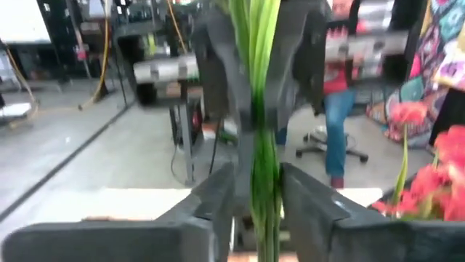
### Where is the green stems located at x=262, y=175 left-right relative to the gripper fingers, and how far in millimetres?
2 millimetres to the right

